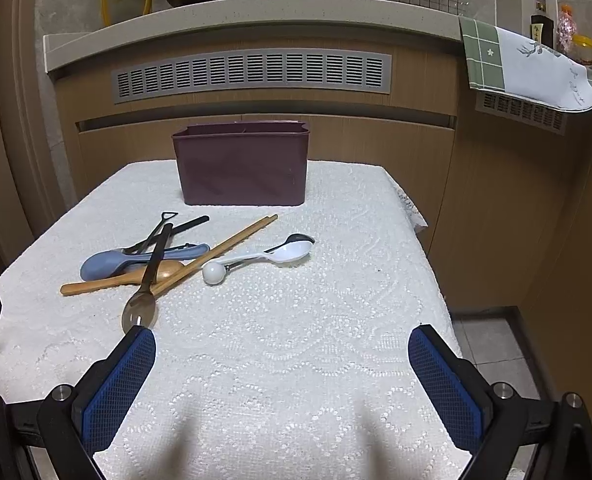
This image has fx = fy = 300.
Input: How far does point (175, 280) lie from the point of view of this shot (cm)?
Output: approximately 27.3 centimetres
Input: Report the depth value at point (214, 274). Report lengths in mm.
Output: approximately 278 millimetres
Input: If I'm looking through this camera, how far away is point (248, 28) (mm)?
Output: approximately 458 millimetres
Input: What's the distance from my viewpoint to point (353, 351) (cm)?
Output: approximately 21.8 centimetres
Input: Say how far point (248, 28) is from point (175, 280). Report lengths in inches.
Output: approximately 18.8 inches
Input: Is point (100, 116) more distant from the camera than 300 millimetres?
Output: yes
